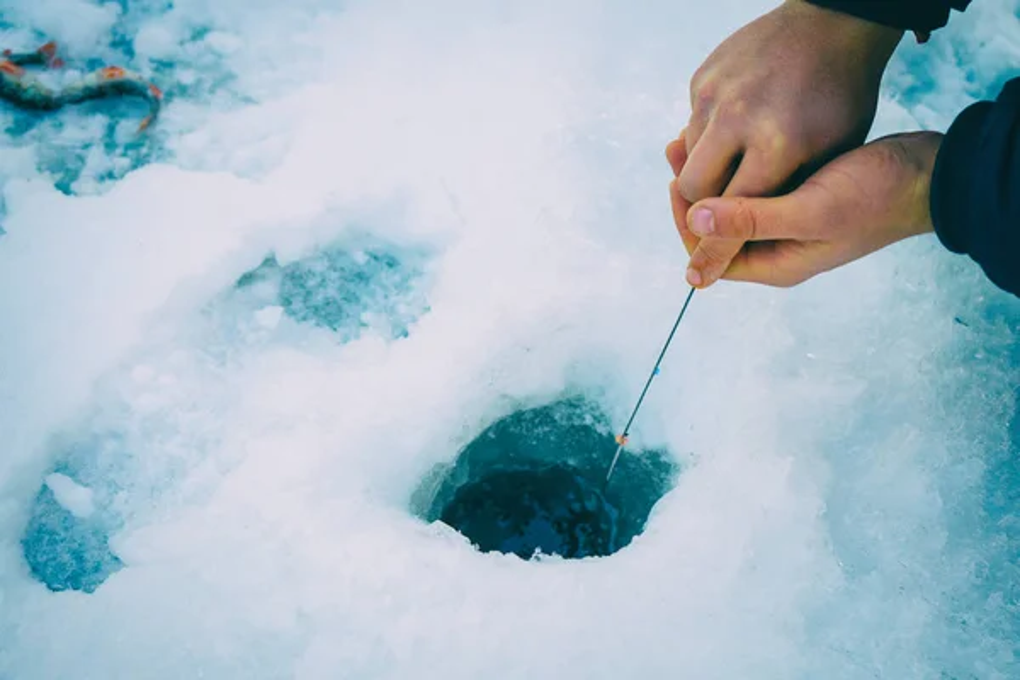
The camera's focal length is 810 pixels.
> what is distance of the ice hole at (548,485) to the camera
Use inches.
about 22.8 in
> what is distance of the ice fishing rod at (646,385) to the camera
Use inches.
about 18.8 in
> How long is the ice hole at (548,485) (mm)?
about 181 mm
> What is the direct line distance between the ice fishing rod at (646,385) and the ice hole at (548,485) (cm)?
about 13.8 cm
